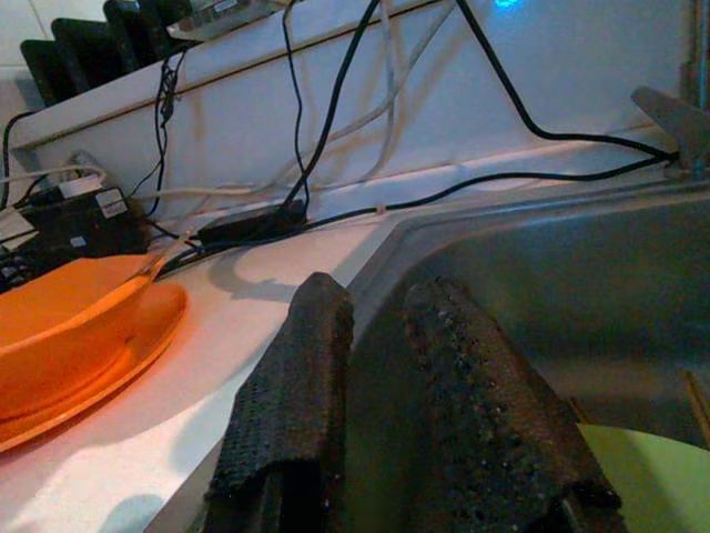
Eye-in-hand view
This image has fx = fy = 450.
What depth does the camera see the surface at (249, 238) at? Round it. ~54 cm.
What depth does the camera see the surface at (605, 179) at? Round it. ~41 cm.
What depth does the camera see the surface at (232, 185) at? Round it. ~59 cm.
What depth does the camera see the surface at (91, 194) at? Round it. ~59 cm.
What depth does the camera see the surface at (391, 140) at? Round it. ~49 cm.
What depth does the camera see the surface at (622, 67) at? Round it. ~38 cm.
